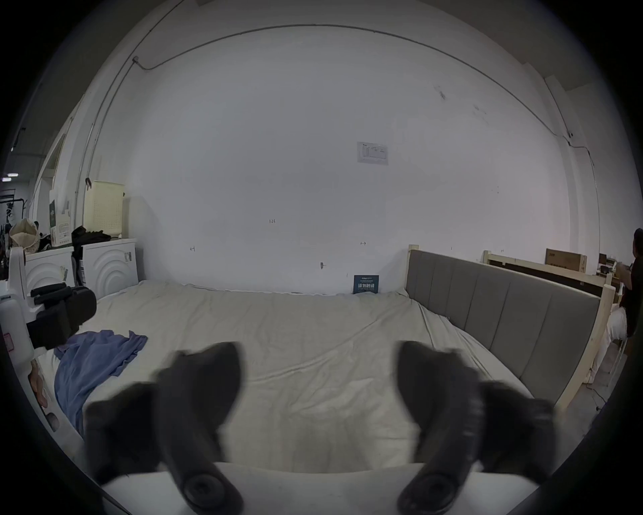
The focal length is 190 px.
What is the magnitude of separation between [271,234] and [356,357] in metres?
0.934

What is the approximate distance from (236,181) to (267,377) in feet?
3.947

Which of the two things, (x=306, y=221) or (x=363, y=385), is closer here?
(x=363, y=385)

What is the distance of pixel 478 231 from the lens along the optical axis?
1250 mm

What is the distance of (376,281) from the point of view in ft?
4.189

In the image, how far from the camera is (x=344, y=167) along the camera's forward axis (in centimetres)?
117.3

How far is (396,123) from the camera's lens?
1125 millimetres

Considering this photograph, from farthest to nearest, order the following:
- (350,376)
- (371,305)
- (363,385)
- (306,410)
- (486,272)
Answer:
(371,305) → (486,272) → (350,376) → (363,385) → (306,410)

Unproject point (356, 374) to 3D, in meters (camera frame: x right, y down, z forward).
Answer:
(0.098, 0.323, 0.462)

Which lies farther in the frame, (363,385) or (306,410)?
(363,385)

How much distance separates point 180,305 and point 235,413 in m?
0.726

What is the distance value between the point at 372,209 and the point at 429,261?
51.9 cm

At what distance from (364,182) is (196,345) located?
1.267 m

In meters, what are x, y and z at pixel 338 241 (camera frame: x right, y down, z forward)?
(0.112, -0.109, 1.238)

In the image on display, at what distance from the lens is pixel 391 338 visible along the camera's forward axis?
63.3cm

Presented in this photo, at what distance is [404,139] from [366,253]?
35.62 inches

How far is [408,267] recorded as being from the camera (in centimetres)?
117.1

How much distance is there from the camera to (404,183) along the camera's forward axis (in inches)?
47.04

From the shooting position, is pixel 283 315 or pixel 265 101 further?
pixel 265 101

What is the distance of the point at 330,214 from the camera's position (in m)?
1.214

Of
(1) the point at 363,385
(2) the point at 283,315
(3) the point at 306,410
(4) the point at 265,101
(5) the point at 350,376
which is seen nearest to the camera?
(3) the point at 306,410

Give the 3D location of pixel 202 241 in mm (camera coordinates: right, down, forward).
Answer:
(-865, -123, 1209)

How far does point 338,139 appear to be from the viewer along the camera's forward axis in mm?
1142
